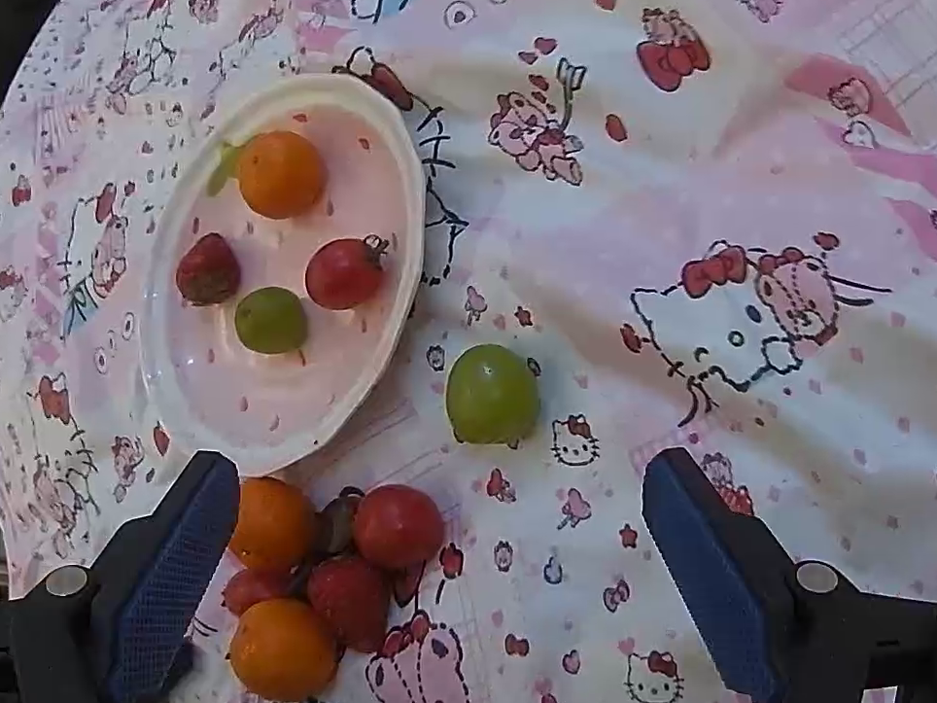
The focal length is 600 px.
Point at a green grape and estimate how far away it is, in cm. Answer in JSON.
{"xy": [494, 395], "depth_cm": 18.9}
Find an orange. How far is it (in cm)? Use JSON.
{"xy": [283, 649], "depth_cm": 19.2}
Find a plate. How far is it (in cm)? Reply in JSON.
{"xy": [267, 412], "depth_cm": 27.7}
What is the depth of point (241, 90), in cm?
32.7
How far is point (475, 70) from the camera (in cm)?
23.1
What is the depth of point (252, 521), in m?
0.226
